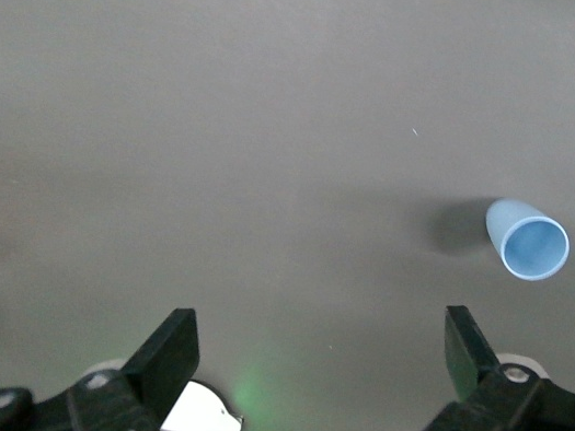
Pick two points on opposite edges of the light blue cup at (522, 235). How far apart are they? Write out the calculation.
Real size ≈ 11.4 cm
Edges: (492, 205), (558, 270)
Size in pixels = √((558 − 492)² + (270 − 205)²) = 93 px
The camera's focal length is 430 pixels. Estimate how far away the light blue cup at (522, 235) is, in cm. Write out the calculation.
Depth = focal length × real size ÷ size in pixels = 430 × 11.4 ÷ 93 = 52.7 cm
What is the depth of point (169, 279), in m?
0.614
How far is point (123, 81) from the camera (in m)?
0.542
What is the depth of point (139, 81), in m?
0.542
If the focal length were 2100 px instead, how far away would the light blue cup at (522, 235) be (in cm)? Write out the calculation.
Depth = focal length × real size ÷ size in pixels = 2100 × 11.4 ÷ 93 = 257.4 cm
